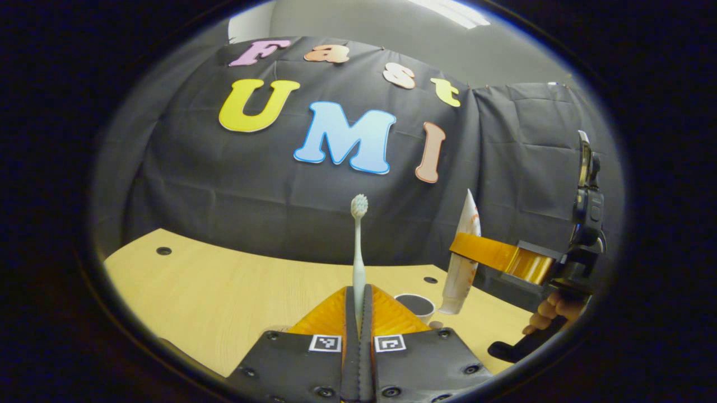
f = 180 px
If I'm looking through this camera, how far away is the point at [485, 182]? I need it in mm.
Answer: 823 mm
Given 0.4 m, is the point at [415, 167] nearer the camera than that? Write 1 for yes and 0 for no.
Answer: 0
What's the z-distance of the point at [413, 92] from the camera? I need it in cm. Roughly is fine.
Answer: 77 cm
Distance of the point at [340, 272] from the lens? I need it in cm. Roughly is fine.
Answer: 58 cm
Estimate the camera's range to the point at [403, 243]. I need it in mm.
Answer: 823 mm
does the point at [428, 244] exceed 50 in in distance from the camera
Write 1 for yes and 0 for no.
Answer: 0
